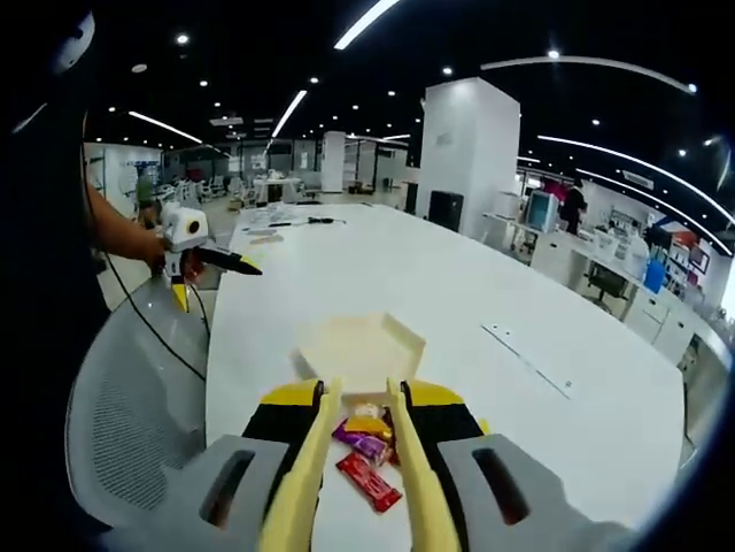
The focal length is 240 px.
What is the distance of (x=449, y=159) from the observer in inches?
111.54

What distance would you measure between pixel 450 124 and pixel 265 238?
2971 millimetres

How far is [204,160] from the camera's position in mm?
5117

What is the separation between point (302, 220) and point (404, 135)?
5.368m

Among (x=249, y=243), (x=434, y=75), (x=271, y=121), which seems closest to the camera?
(x=249, y=243)

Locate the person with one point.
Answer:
(46, 286)

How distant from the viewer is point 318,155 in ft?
19.578

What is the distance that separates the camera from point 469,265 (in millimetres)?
880

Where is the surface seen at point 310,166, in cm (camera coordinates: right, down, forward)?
(-145.5, -302.0, 603.2)

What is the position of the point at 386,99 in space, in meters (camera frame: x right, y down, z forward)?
(0.447, -3.550, 3.903)

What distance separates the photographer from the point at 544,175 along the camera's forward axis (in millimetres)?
4762

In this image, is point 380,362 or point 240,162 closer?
point 380,362

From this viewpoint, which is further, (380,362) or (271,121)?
(271,121)

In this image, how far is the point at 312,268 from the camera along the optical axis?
0.747 metres

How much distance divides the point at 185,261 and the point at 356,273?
490 mm

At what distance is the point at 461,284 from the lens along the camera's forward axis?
717 mm

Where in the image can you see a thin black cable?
(169, 347)

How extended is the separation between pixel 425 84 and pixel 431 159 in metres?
1.442

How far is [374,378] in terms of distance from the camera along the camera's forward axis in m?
0.364
